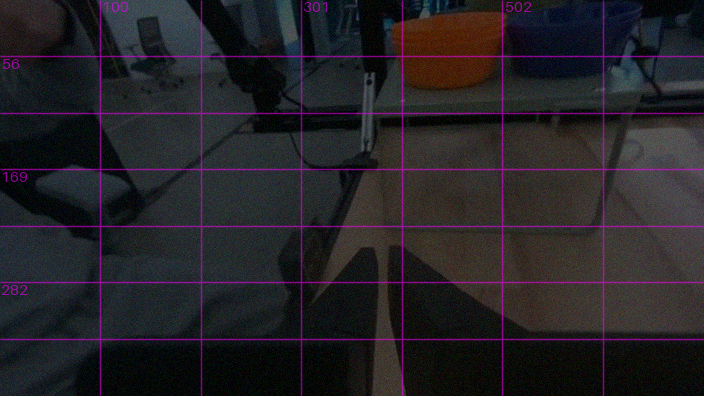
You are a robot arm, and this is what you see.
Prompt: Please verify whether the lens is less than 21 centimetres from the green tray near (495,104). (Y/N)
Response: N.

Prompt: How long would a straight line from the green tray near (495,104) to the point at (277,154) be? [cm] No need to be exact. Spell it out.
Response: Two hundred sixty-three centimetres.

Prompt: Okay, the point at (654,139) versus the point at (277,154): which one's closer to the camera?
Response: The point at (654,139).

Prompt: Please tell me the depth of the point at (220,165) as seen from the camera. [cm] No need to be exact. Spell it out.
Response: Two hundred eighty-four centimetres.

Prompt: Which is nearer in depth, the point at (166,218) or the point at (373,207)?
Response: The point at (373,207).

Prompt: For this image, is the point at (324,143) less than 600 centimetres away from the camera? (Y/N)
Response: Y.

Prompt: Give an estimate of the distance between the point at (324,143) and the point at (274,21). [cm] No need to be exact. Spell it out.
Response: Three hundred fifty centimetres.

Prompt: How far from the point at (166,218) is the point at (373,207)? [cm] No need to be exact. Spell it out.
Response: Two hundred thirteen centimetres.

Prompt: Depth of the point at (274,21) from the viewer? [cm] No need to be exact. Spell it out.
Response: Five hundred thirty-two centimetres.

